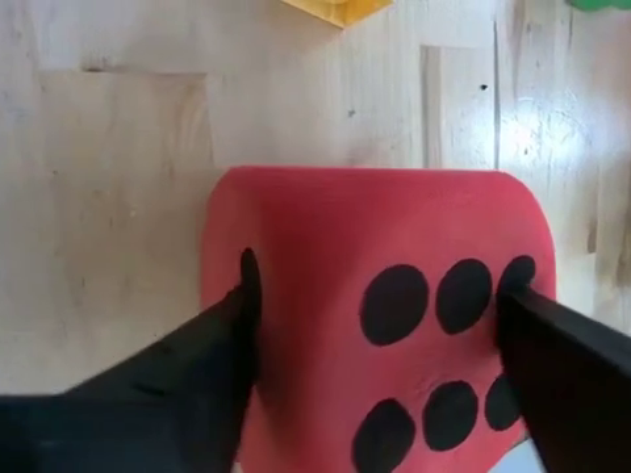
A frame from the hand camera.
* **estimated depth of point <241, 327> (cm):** 8.4
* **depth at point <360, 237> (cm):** 7.4
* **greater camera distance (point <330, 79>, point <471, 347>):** point <330, 79>
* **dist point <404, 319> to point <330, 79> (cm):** 9.1
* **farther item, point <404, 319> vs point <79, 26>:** point <79, 26>
